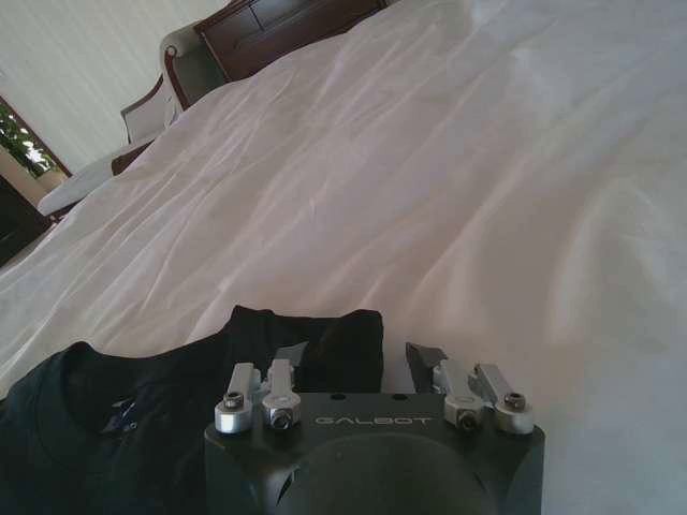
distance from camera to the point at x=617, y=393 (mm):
162
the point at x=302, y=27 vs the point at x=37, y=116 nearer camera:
point at x=302, y=27
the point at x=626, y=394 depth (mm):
160
